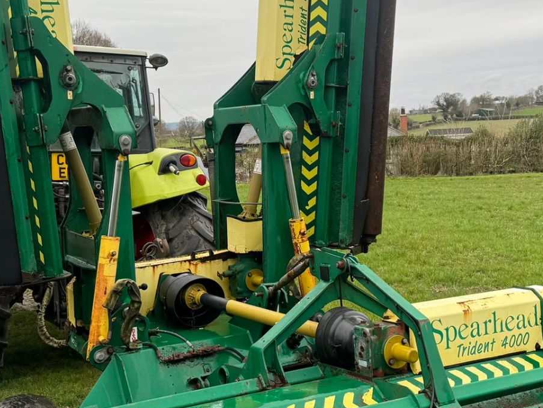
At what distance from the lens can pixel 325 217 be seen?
4527mm

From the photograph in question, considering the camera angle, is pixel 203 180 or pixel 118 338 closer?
pixel 118 338

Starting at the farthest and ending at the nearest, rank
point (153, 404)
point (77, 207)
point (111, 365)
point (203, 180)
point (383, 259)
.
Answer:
point (383, 259) → point (203, 180) → point (77, 207) → point (111, 365) → point (153, 404)

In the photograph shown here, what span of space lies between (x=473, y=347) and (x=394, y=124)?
98.7 feet

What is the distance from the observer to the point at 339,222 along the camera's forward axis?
4.52m

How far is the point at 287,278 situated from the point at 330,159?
103 cm

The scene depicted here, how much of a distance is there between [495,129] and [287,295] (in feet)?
81.0

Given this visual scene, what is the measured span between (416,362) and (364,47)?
194 cm

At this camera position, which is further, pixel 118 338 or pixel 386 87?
pixel 386 87

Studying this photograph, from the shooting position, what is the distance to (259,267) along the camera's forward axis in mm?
4486

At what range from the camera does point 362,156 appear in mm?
4496

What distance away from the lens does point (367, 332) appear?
3073mm

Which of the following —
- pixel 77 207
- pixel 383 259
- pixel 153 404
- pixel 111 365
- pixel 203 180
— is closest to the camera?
pixel 153 404

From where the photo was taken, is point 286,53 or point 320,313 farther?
point 286,53

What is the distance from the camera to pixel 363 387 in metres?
2.87

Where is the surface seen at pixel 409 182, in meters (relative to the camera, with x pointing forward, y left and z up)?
(22.71, -4.18, 0.66)

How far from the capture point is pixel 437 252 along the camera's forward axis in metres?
10.0

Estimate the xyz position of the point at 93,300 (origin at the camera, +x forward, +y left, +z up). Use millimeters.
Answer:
(3841, 917, -497)

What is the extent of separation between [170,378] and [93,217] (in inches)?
41.0

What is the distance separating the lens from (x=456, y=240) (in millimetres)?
10920

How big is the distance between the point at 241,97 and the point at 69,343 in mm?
1778

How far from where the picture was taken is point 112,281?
3.53 metres

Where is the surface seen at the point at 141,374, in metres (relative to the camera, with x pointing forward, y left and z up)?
(3.48, 0.61, -0.79)
